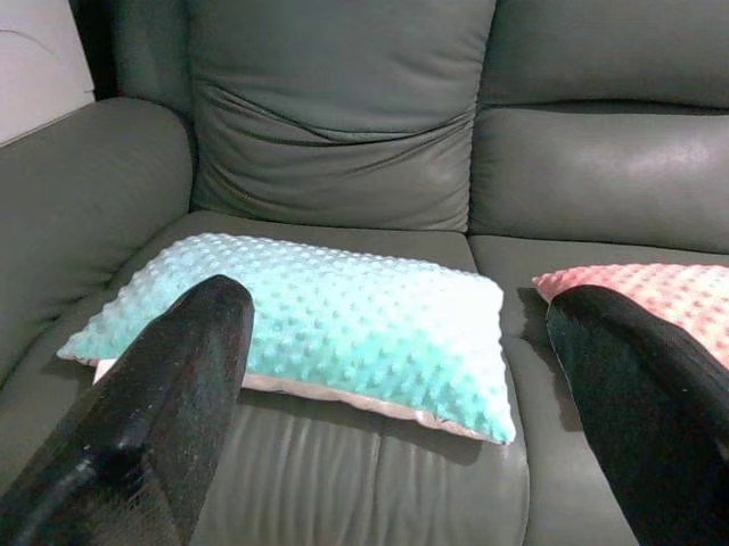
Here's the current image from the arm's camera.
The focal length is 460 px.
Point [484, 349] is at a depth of 47 cm.
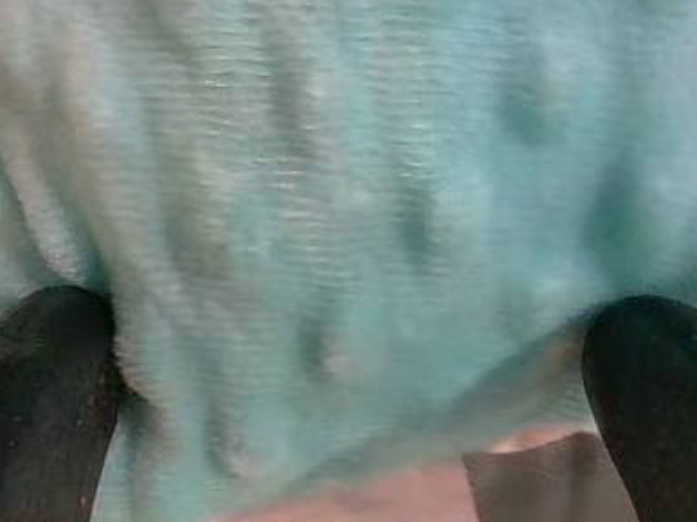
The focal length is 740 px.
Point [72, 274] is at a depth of 9 cm.
